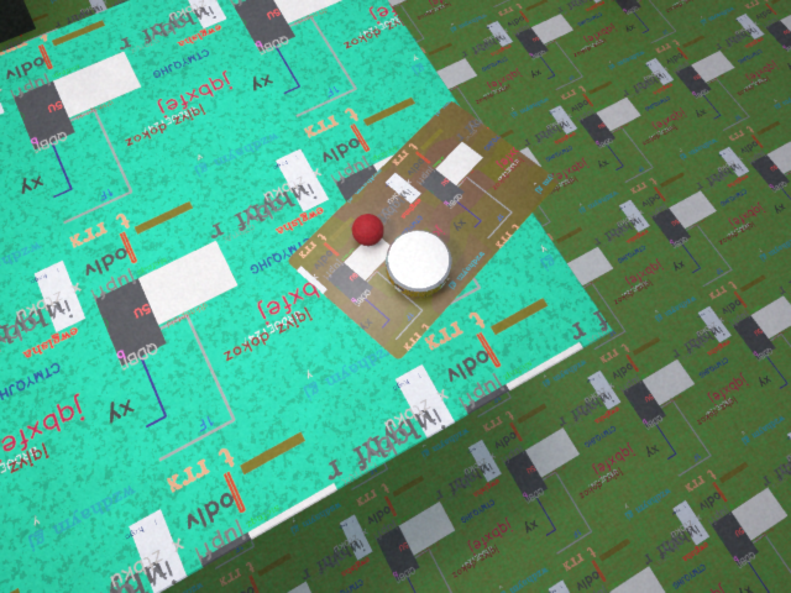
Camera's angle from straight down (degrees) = 16
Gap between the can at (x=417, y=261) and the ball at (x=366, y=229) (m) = 0.017
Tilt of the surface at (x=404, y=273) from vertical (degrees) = 90
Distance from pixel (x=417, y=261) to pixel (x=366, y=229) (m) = 0.077
